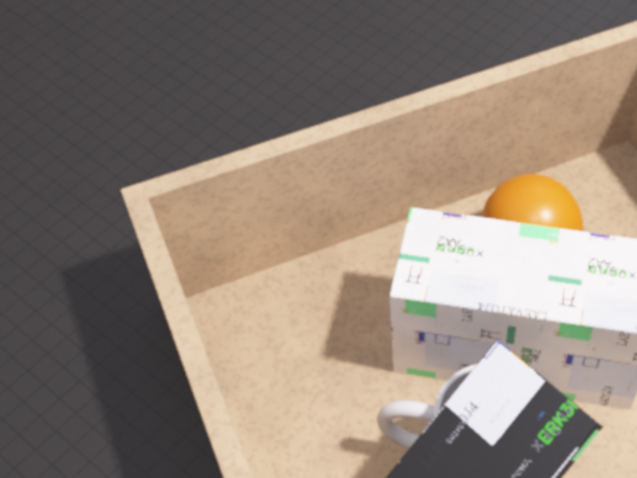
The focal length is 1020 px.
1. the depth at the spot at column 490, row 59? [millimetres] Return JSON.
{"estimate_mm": 878}
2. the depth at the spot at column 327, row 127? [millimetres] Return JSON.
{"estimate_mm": 683}
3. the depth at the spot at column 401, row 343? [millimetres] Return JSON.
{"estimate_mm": 667}
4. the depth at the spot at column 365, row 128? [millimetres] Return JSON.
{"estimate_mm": 683}
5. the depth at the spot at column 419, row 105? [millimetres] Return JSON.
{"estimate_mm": 688}
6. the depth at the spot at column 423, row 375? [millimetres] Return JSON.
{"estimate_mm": 695}
